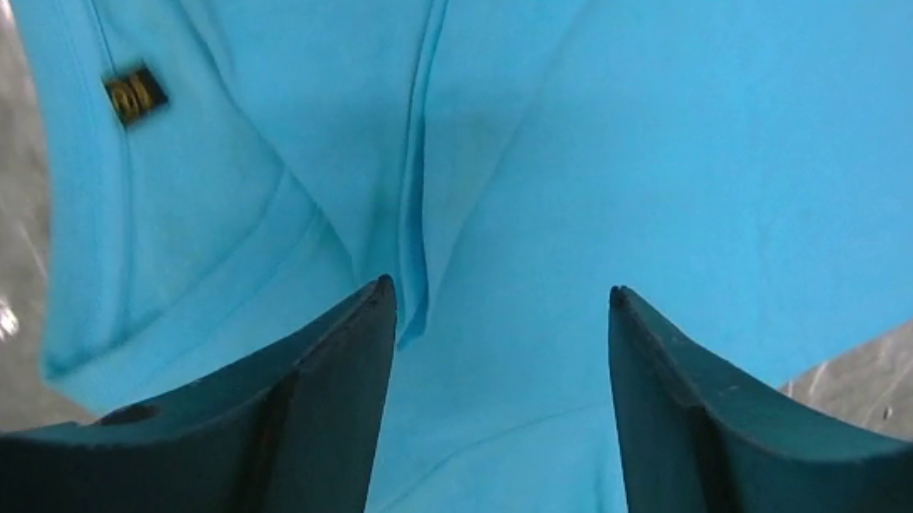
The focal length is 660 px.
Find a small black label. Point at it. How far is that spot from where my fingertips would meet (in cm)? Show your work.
Where the fingertips would meet: pixel (500, 298), depth ≈ 14.9 cm
Small black label: pixel (136, 94), depth ≈ 21.3 cm
Ahead = object depth − fingertip depth = 21.3 − 14.9 = 6.4 cm
Right of the fingertips ≈ -12.2 cm
Down from the fingertips ≈ -5.9 cm
Straight-line distance = √(ahead² + right² + down²) = √(6.4² + (-12.2)² + (-5.9)²) = 15.0 cm
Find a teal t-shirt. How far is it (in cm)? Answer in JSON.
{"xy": [727, 66], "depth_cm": 31.6}
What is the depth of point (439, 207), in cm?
26.5
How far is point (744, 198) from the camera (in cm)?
33.7
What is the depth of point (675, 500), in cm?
8.3
